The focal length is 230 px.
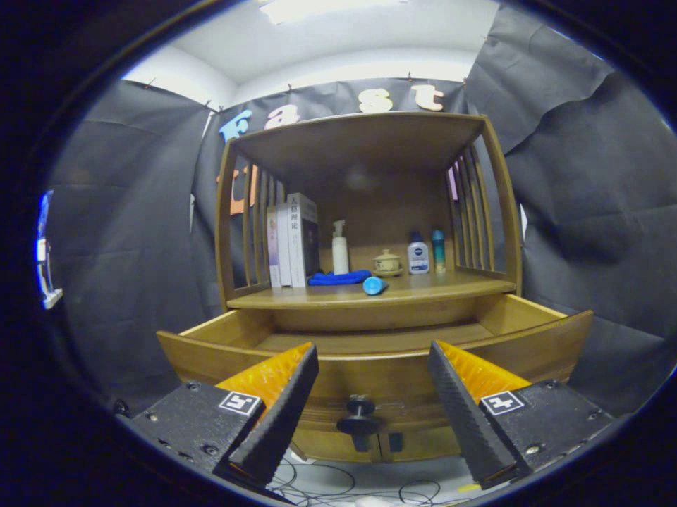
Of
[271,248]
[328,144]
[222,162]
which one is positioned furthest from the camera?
[271,248]

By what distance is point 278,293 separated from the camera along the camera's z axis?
1.552ft

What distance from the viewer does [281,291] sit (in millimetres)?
502

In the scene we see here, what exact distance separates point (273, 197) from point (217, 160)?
0.93 m

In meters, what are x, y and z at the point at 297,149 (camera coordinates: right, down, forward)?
(-0.110, -0.291, 0.500)

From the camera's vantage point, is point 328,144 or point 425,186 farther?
point 425,186

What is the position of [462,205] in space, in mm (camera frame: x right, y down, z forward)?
(323, -150, 523)

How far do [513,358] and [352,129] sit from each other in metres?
0.52

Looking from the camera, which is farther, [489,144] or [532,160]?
[532,160]

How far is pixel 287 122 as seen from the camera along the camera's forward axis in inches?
49.32

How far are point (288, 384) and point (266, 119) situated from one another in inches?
68.32

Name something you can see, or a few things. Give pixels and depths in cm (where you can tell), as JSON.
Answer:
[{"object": "dark round knob", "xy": [360, 422]}, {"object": "countertop", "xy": [441, 289]}, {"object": "white pump bottle", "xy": [340, 248], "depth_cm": 67.4}, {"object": "wooden cabinet", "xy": [498, 211]}, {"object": "blue cloth", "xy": [338, 278], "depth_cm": 57.0}, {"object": "slim teal bottle", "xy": [438, 250], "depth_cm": 63.7}]

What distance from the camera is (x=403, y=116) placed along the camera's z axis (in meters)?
0.36

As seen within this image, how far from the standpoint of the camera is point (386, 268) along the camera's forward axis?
61.2cm

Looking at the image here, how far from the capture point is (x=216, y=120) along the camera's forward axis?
3.845 feet

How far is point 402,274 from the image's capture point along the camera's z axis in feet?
2.12

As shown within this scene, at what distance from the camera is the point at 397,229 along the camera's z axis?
2.240ft

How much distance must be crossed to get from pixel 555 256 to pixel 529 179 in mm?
388
